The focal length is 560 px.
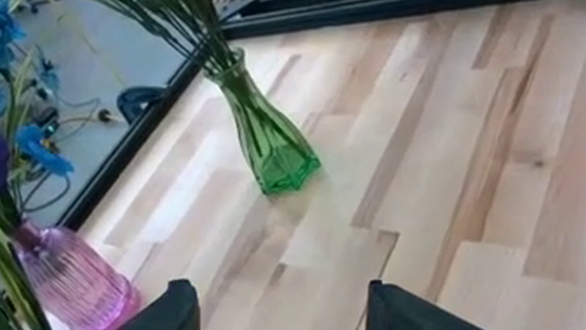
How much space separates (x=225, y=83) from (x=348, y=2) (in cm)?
27.7

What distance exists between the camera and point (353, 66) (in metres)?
0.600

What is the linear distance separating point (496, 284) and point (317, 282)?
12.4 cm

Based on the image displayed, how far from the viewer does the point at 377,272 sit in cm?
40.2

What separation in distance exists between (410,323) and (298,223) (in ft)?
1.259

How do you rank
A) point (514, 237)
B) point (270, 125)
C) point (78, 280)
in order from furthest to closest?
point (270, 125), point (78, 280), point (514, 237)

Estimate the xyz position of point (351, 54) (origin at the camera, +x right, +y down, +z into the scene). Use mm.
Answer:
(61, -117, 618)

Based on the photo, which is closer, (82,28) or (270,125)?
(270,125)

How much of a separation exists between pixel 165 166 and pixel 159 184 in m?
0.027

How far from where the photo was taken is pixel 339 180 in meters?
0.486

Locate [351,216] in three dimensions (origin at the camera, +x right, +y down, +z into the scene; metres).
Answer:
(0.045, 0.042, 0.450)

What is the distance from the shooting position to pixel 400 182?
45.6 centimetres

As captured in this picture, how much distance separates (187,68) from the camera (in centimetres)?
72.6

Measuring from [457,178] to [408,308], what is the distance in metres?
0.360

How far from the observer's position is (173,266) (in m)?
0.492

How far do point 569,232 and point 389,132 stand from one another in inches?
7.00

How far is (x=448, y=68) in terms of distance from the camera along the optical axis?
53.4cm

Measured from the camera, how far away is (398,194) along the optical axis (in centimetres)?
44.8

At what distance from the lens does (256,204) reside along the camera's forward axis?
0.508 m

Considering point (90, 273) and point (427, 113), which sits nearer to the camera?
point (90, 273)

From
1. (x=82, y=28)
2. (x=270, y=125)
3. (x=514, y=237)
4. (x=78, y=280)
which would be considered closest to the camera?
(x=514, y=237)

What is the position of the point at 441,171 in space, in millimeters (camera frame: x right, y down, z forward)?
(113, 6, 446)

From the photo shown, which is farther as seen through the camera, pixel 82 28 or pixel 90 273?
pixel 82 28
